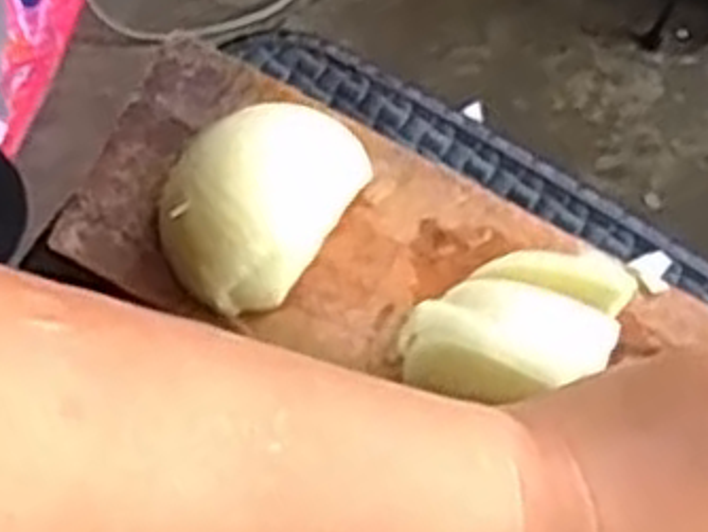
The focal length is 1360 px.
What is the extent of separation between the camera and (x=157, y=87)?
503mm

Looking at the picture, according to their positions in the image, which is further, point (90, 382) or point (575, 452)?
point (575, 452)

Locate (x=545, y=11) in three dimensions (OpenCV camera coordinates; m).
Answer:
(0.128, -0.170, 0.910)

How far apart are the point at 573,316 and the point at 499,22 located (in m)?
0.497

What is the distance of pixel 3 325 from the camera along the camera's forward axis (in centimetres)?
32.1

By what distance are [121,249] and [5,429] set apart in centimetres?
17.2

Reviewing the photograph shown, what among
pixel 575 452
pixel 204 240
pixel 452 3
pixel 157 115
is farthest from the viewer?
pixel 452 3

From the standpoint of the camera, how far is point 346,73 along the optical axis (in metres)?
0.545

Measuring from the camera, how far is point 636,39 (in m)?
0.903

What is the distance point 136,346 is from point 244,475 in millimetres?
42

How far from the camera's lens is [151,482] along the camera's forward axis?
326mm

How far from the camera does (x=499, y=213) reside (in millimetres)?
490

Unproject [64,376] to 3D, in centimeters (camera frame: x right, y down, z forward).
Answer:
(-7.0, 2.6, 32.3)

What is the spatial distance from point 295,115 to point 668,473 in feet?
0.590

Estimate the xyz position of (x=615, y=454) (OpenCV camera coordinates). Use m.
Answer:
(0.071, 0.051, 0.380)

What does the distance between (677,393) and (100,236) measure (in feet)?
0.679

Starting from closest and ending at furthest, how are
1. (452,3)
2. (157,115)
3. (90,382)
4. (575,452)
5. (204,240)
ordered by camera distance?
(90,382), (575,452), (204,240), (157,115), (452,3)

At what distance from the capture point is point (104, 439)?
1.057ft

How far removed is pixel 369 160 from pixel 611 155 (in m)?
0.415

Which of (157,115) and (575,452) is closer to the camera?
(575,452)

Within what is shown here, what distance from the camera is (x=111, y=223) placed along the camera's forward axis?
1.573 ft

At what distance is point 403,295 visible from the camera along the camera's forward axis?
0.473 meters
